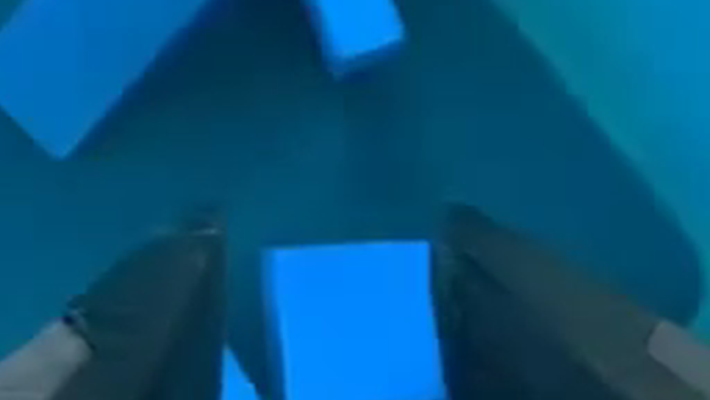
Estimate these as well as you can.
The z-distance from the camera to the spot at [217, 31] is two hundred three millimetres.
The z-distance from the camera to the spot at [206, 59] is two hundred two millimetres.
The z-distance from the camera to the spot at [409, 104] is two hundred eleven millimetres.
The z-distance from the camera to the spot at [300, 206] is two hundred six millimetres.
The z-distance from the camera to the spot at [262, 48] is two hundred five millimetres.
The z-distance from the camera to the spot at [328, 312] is one hundred eighty-two millimetres.
